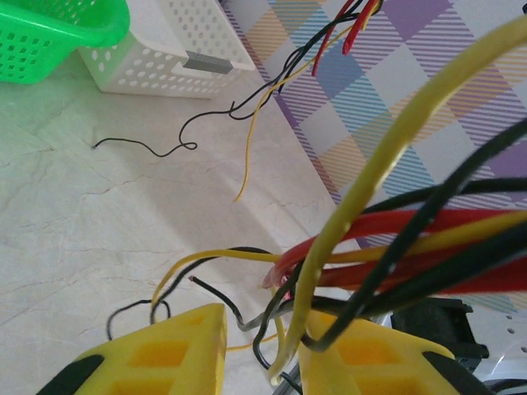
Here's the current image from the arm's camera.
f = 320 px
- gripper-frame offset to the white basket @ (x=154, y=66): 107 millimetres to the left, 50 millimetres up, 286 millimetres forward
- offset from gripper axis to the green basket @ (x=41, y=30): 134 millimetres to the left, 79 millimetres up
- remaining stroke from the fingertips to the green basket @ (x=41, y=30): 155 millimetres
